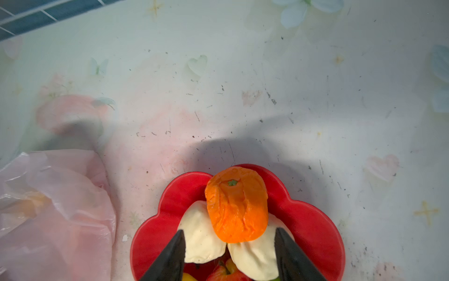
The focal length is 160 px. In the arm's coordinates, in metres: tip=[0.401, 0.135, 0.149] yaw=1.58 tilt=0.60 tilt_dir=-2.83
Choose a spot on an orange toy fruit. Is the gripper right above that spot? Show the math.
Orange toy fruit: pixel (236, 189)
Going straight down, the gripper lands at: (235, 216)
Gap right in the image ~ 0.000 m
Gap up in the image ~ 0.019 m
Image right, in the arm's axes = (cos(yaw), sin(yaw)) = (cos(1.58), sin(1.58)) = (-0.009, 1.000)
Image up, in the arm's axes = (-sin(yaw), cos(yaw)) = (-1.000, -0.009)
Move = gap right * image right + gap up * image up = 0.000 * (-0.009, 1.000) + 0.019 * (-1.000, -0.009) = (-0.019, 0.000) m
Goal = tip + move = (0.401, 0.135) + (-0.019, 0.000) = (0.382, 0.135) m
Length of the move = sqrt((-0.019)**2 + 0.000**2) = 0.019 m
Lined up (within 0.02 m)? 0.019 < 0.02, so yes
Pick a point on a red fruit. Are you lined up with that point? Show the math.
Red fruit: pixel (223, 271)
Going straight down, the gripper lands at: (235, 216)
Gap right in the image ~ -0.026 m
Gap up in the image ~ -0.082 m
Image right, in the arm's axes = (cos(yaw), sin(yaw)) = (cos(1.58), sin(1.58)) = (-0.009, 1.000)
Image up, in the arm's axes = (-sin(yaw), cos(yaw)) = (-1.000, -0.009)
Move = gap right * image right + gap up * image up = -0.026 * (-0.009, 1.000) + (-0.082) * (-1.000, -0.009) = (0.082, -0.025) m
Goal = tip + move = (0.401, 0.135) + (0.082, -0.025) = (0.483, 0.110) m
Length of the move = sqrt(0.082**2 + (-0.025)**2) = 0.086 m
Lined up (within 0.02 m)? 0.086 >= 0.02, so no
